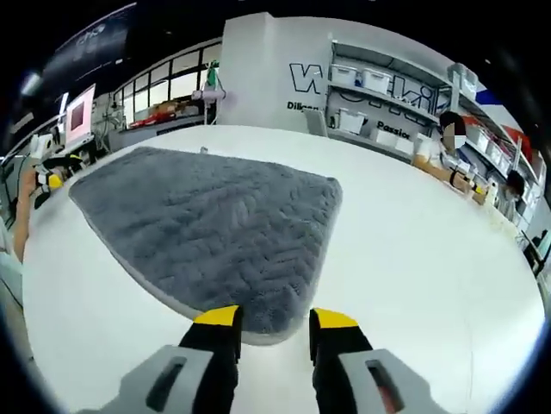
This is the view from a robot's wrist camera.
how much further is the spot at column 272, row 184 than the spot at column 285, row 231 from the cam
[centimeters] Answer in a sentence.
Compared with the spot at column 285, row 231, the spot at column 272, row 184 is farther from the lens by 9.1 centimetres.
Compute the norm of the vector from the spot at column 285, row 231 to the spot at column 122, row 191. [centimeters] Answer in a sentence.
A straight line from the spot at column 285, row 231 to the spot at column 122, row 191 would be 31.4 centimetres long.
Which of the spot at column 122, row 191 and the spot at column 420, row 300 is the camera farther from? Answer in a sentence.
Between the spot at column 420, row 300 and the spot at column 122, row 191, the one that lies farther from the camera is the spot at column 122, row 191.
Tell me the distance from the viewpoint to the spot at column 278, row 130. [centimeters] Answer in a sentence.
The spot at column 278, row 130 sits 86.8 centimetres from the camera.
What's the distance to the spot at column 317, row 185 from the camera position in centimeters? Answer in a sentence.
The camera sees the spot at column 317, row 185 at a depth of 29.4 centimetres.
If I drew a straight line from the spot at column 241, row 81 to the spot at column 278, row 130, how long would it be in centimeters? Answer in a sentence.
The estimated distance from the spot at column 278, row 130 to the spot at column 241, row 81 is 210.8 centimetres.
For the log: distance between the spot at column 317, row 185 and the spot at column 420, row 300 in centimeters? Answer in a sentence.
The segment joining the spot at column 317, row 185 and the spot at column 420, row 300 has a length of 23.1 centimetres.
